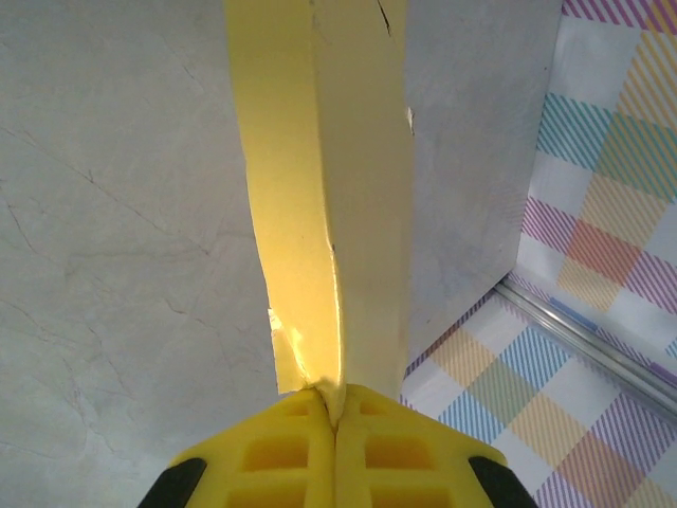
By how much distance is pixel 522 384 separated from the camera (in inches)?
28.56

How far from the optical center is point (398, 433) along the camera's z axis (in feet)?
0.233

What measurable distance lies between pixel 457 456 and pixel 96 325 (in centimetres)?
28.0

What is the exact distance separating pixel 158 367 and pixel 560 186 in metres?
0.545

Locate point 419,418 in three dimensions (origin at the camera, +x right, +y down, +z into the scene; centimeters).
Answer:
(1.6, 3.0, 7.6)

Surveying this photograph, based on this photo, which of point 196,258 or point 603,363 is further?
point 603,363

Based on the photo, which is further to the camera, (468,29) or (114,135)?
(468,29)

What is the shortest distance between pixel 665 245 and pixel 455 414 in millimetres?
411

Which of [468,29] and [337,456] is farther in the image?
[468,29]

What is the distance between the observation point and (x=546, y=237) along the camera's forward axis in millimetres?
656

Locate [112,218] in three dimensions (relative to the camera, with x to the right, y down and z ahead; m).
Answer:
(-0.131, -0.022, 0.246)

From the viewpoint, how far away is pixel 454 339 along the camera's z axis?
0.801 m

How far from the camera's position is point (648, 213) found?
1.609ft

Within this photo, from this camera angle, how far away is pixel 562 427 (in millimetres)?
673

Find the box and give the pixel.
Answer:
(318, 169)

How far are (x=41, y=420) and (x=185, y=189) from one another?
0.646ft

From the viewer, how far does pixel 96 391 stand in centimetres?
30.9

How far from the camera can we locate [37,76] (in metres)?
0.188
